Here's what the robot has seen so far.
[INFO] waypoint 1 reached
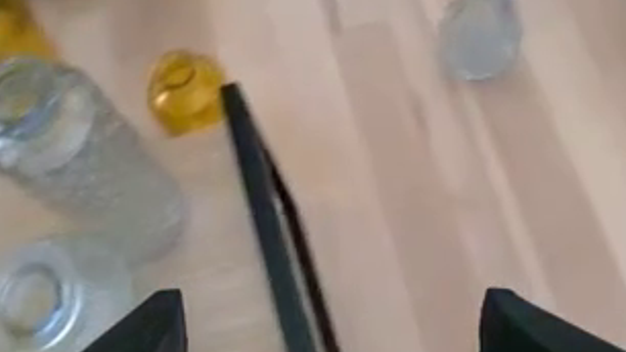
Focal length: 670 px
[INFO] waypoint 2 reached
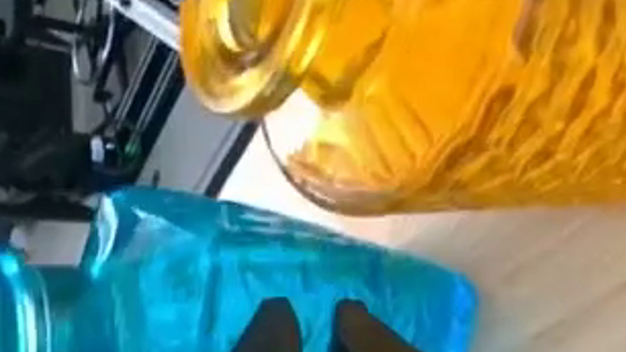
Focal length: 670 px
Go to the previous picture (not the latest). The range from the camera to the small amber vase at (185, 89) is 46.5 centimeters.
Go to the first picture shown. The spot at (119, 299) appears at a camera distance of 27.5 centimeters.
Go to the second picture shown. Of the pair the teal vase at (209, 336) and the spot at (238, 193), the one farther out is the spot at (238, 193).
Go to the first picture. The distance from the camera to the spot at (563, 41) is 54.4 centimeters.
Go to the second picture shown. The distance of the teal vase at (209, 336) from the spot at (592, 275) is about 9.3 centimeters.
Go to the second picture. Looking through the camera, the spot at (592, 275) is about 16.3 centimeters away.
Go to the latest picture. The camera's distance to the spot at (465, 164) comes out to 11.1 centimeters.
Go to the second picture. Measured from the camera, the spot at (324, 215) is 24.7 centimeters away.
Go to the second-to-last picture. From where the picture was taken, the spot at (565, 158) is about 50.4 centimeters away.
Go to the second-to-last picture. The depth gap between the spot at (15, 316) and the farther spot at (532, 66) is 28.1 centimeters.
